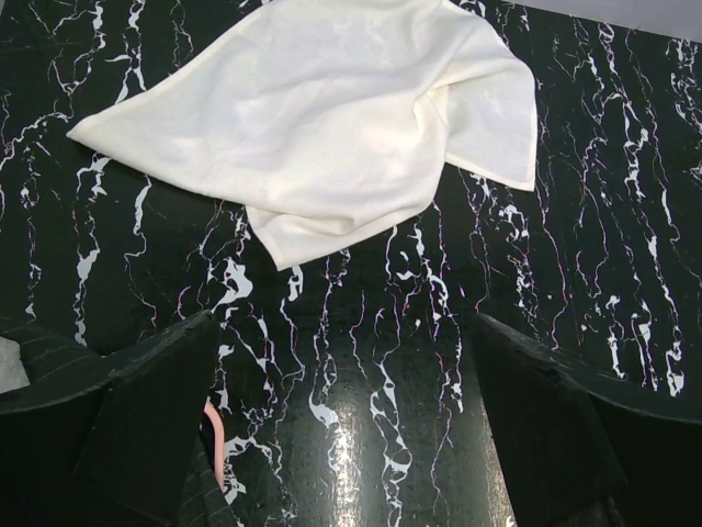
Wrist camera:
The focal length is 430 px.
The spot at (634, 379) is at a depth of 45 cm.
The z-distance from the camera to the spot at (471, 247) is 45 cm.
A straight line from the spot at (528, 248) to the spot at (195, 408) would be 42 cm long.
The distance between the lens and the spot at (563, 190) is 50 cm.
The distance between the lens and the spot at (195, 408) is 13 cm.
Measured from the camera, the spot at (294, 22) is 48 cm away.
